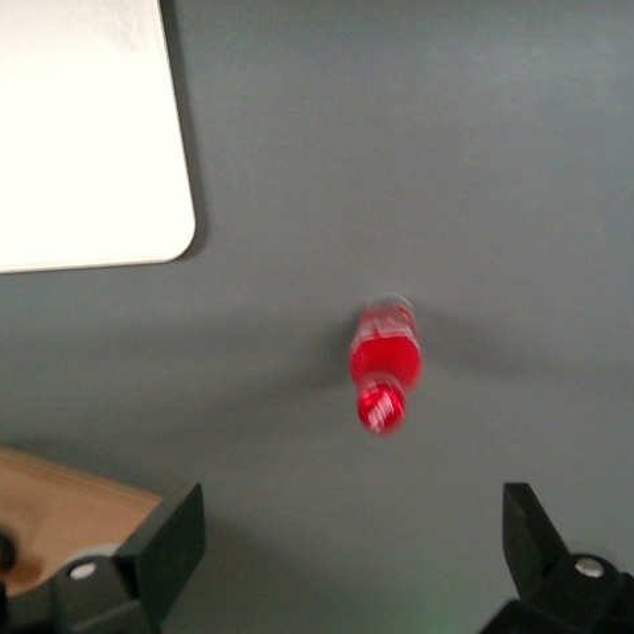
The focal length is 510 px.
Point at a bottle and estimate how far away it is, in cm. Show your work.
Pixel: (383, 349)
Edge pixels: (350, 369), (420, 359)
Span in pixels = sqrt((420 - 350)**2 + (369 - 359)**2) = 71 px
Actual span ~ 5.2 cm
Distance from the camera = focal length * actual span / span in pixels = 510 * 5.2 / 71 = 37.4 cm
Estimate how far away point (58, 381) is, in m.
0.481
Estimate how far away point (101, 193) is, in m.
0.432
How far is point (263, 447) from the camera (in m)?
0.498
